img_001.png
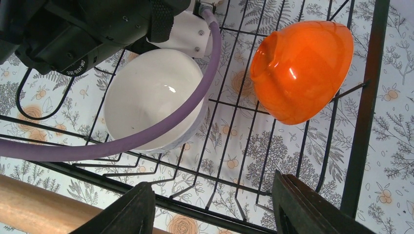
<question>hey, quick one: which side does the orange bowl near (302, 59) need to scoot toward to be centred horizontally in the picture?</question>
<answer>Left</answer>
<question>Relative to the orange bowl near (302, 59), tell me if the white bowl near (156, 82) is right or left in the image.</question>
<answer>Left</answer>
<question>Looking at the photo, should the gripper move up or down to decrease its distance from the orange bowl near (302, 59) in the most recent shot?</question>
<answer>Up</answer>
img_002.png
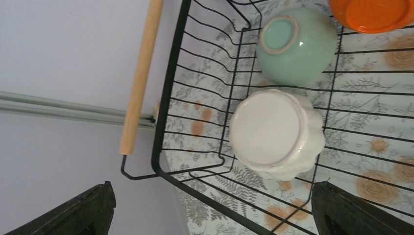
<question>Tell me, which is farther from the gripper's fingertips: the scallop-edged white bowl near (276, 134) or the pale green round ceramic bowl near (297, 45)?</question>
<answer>The pale green round ceramic bowl</answer>
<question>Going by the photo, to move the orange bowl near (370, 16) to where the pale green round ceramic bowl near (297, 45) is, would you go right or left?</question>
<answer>Left</answer>
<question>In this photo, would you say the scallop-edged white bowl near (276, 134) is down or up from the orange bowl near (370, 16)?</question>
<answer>Down</answer>
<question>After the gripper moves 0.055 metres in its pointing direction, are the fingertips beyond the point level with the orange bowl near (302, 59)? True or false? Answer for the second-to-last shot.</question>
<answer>False</answer>
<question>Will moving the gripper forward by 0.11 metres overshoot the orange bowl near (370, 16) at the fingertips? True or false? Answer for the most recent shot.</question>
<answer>False</answer>
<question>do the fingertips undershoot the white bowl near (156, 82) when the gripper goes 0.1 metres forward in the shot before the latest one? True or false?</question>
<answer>True</answer>
